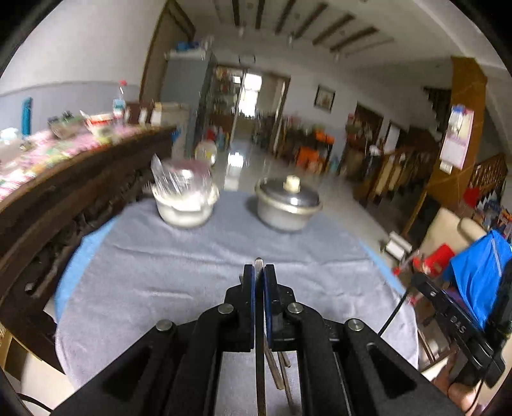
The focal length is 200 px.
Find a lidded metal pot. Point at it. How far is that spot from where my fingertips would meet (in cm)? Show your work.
Where the fingertips would meet: at (255, 270), depth ≈ 13.1 cm
Lidded metal pot: at (286, 203), depth ≈ 53.7 cm
Ahead = object depth - fingertip depth = 53.7 - 13.1 = 40.6 cm
Right of the fingertips ≈ 8.6 cm
Down from the fingertips ≈ -7.9 cm
Distance = √(ahead² + right² + down²) = √(40.6² + 8.6² + (-7.9)²) = 42.2 cm
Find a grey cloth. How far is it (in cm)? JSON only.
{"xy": [179, 272], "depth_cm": 36.7}
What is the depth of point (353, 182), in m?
4.14
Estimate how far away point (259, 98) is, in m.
3.92
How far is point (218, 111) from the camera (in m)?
3.98
